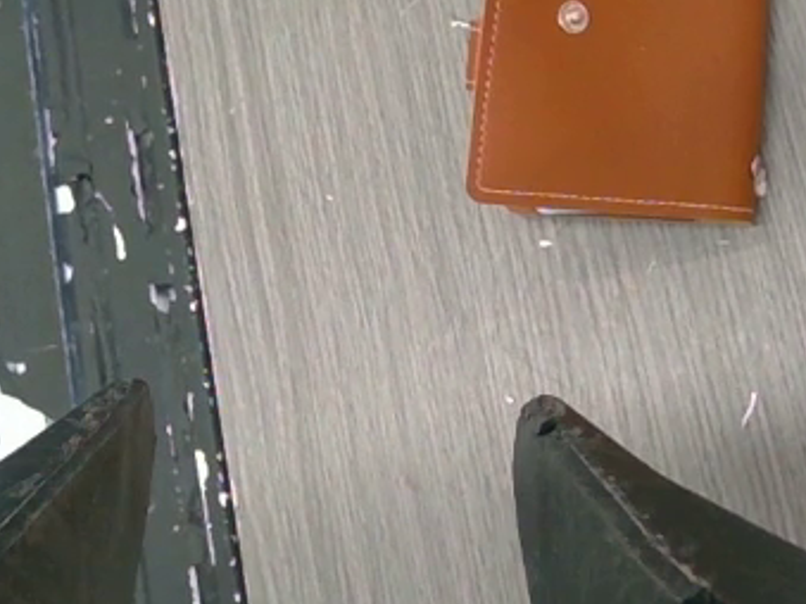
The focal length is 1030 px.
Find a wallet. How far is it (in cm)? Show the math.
Position in the image: (616, 65)
Edge pixels: (486, 6), (766, 20)
Apparent size = √((766 - 486)² + (20 - 6)²) = 280 px
Physical size ≈ 7.8 cm
Distance = focal length · physical size / apparent size = 1030 · 7.8 / 280 = 28.7 cm
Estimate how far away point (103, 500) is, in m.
0.12
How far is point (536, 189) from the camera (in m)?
0.29
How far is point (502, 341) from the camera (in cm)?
32.2
